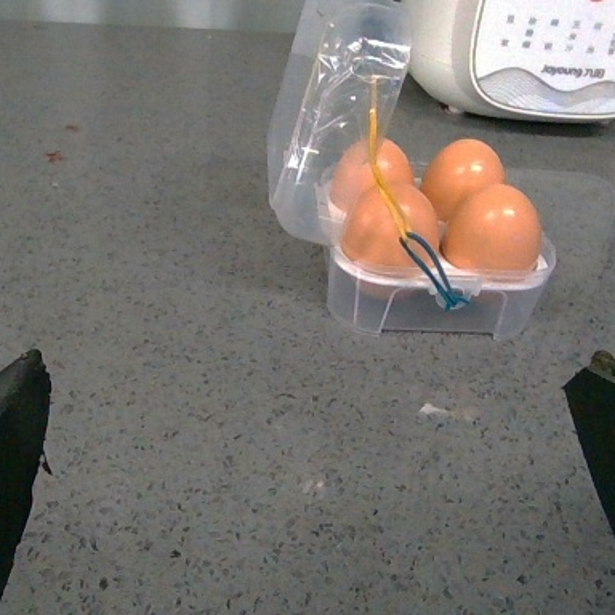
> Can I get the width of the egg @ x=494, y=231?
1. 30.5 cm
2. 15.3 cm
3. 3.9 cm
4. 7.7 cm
3. 3.9 cm
